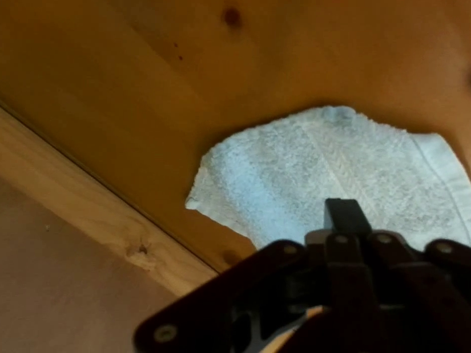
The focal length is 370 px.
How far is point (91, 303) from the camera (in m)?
0.29
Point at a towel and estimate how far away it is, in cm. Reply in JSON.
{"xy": [323, 155], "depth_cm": 22.0}
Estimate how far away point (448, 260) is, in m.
0.11
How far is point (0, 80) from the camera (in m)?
0.26
